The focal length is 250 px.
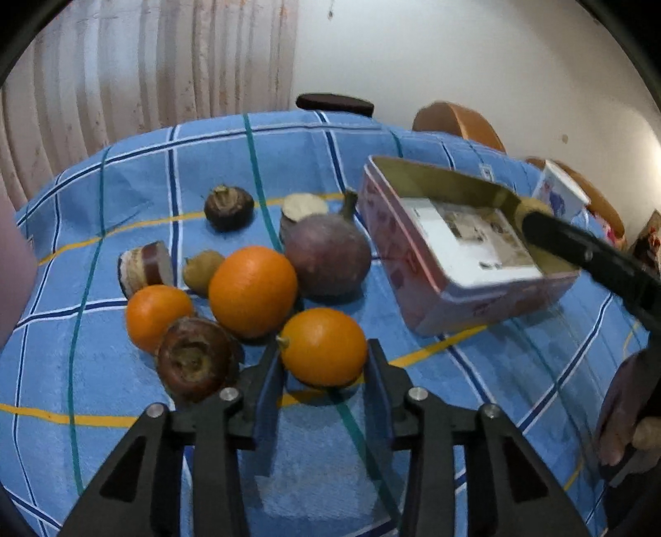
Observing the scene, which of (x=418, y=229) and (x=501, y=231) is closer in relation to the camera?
(x=418, y=229)

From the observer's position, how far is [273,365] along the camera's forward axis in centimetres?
9.5

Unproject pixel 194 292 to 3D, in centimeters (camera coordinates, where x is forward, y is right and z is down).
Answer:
(14.4, -8.0, 0.6)

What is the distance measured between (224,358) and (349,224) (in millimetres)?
94

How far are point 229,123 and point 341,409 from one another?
0.848ft

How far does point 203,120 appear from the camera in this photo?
0.20 meters

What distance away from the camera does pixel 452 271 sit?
0.606 ft

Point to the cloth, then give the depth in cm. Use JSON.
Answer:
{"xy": [124, 174], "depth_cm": 16.5}

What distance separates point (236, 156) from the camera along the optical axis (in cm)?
20.0

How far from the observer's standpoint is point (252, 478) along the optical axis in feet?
0.27

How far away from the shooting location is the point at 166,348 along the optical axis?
0.09m

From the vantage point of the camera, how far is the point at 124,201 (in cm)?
16.9

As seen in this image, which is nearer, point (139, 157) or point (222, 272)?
point (222, 272)

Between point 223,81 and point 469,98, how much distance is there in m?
2.08

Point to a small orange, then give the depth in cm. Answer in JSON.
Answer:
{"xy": [323, 346], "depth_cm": 9.5}

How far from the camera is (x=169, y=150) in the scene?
0.18 m

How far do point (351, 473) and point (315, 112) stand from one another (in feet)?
1.01

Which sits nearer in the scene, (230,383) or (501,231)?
(230,383)

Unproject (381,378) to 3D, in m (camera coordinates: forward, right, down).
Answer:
(0.087, 0.022, 0.035)
